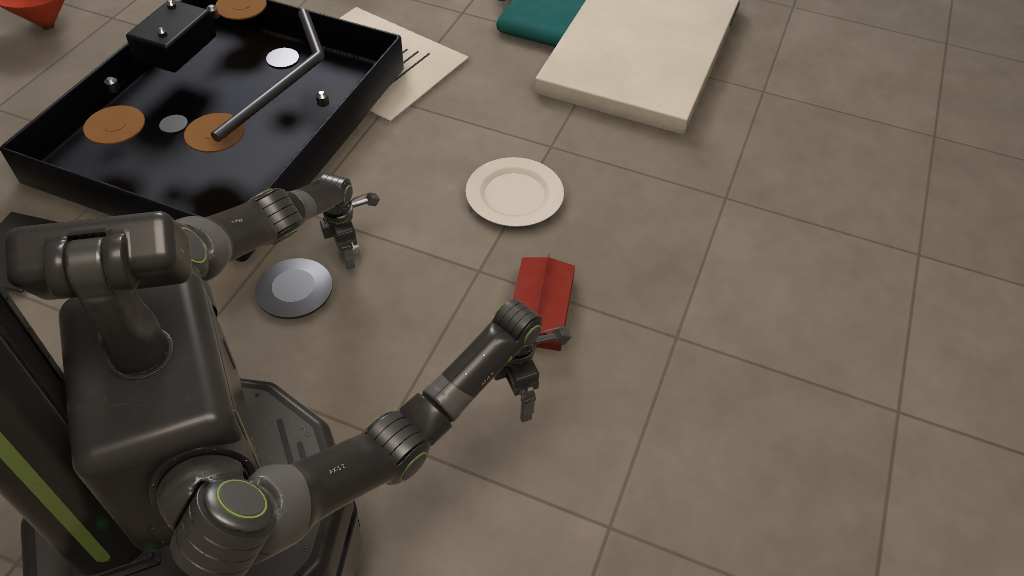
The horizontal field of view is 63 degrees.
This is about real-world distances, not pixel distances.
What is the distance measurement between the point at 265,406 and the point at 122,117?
3.628ft

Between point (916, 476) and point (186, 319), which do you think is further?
point (916, 476)

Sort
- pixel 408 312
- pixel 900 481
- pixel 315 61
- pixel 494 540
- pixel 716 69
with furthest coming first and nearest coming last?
pixel 716 69
pixel 315 61
pixel 408 312
pixel 900 481
pixel 494 540

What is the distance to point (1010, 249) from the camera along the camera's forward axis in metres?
2.129

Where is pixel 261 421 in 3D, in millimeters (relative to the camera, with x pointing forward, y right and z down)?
(1458, -440, 234)

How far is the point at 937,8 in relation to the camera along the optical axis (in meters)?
2.832

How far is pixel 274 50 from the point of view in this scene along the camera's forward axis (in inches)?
92.83

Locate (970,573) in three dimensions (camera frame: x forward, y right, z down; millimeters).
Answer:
(1588, 877, 546)

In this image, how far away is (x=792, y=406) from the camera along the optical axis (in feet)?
5.948

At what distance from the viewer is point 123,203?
203.6 cm

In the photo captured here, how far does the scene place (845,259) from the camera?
6.860ft

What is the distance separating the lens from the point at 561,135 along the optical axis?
2.360 metres

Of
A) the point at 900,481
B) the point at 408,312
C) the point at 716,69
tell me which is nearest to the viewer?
the point at 900,481

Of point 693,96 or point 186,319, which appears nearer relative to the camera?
point 186,319

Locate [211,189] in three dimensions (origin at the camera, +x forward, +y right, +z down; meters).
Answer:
(2.166, -0.784, -0.257)

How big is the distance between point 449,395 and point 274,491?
1.192 ft

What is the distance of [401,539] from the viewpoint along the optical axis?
1598mm

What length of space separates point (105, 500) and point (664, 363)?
1.203m

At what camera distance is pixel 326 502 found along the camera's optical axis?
111.1cm

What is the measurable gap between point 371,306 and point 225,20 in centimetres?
127.4

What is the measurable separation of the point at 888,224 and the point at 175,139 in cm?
192.9

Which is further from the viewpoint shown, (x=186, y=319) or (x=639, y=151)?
(x=639, y=151)

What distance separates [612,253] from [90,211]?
1.333 m
